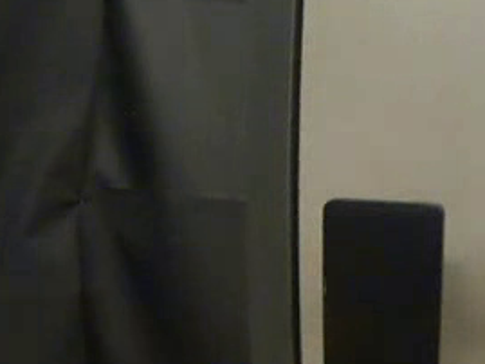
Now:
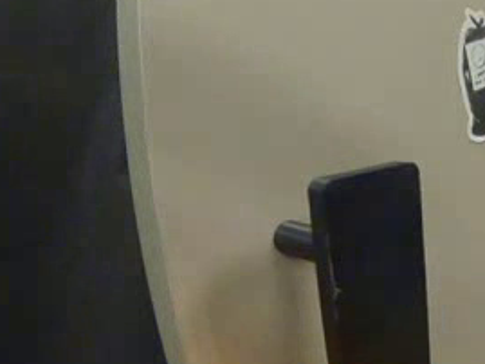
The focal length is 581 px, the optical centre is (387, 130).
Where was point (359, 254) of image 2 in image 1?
moved
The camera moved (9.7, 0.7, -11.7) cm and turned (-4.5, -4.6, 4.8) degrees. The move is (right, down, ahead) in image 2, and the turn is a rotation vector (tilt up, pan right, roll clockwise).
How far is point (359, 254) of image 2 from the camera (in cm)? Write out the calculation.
Same point in image 1: it moved, so can't triangulate
Estimated depth ≈ 12.3 cm
